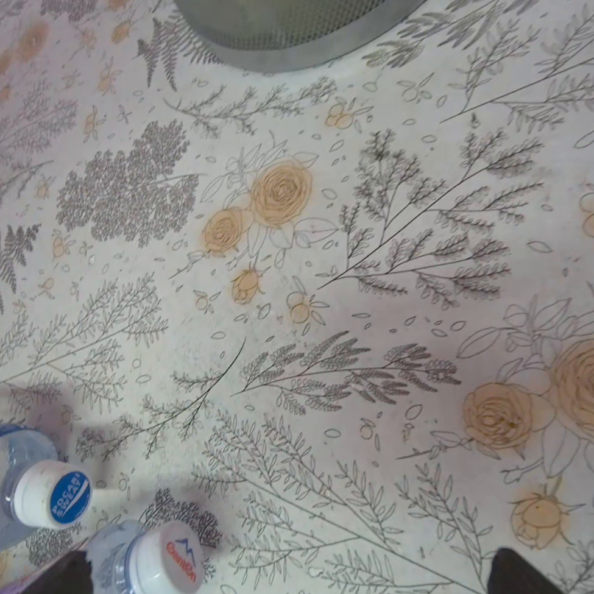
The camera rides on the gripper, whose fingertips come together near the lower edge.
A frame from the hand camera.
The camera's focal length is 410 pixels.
- If the hand keeps moving straight where it points, how far until the fingertips are level with the white cap at x=165, y=566? Use cm.
= 5.5
- In which lateral direction, left or right, does the white cap at x=165, y=566 sit relative to the gripper?
= left
